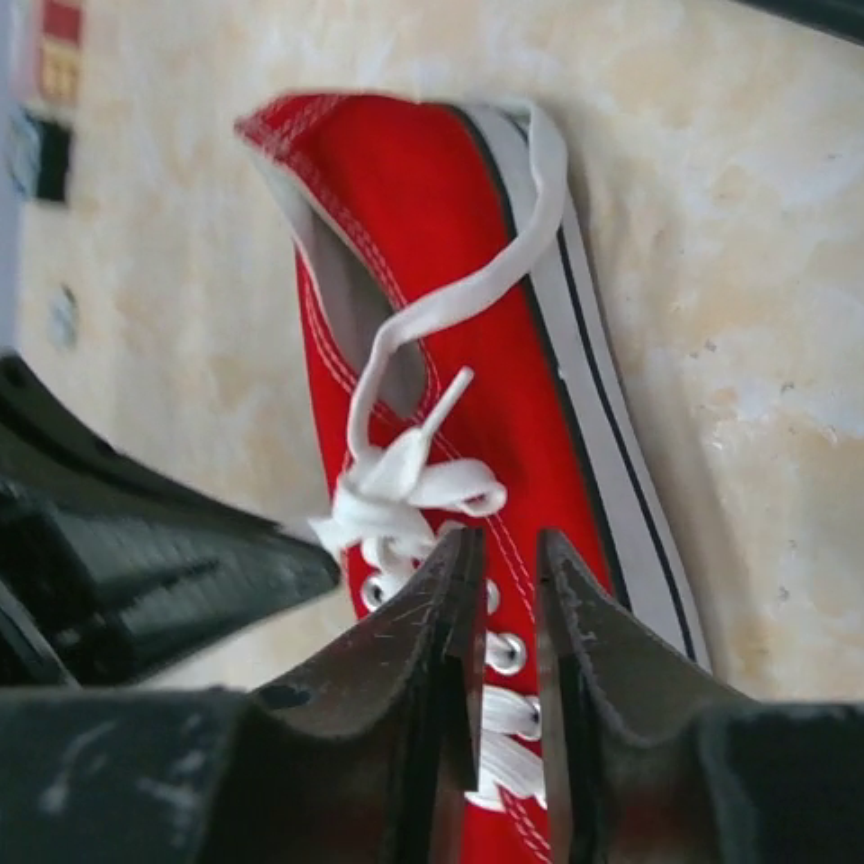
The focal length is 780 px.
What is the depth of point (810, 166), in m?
0.174
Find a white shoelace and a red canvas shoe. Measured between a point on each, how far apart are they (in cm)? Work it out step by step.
White shoelace: pixel (389, 485), depth ≈ 18.0 cm
Red canvas shoe: pixel (470, 409), depth ≈ 19.6 cm
Offset across the image ≈ 2.5 cm
Depth offset = 19.6 − 18.0 = 1.6 cm
Straight-line distance = √(offset across the image² + depth offset²) = √(2.5² + 1.6²) = 3.0 cm
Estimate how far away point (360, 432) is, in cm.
18.7
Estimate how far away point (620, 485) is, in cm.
18.7
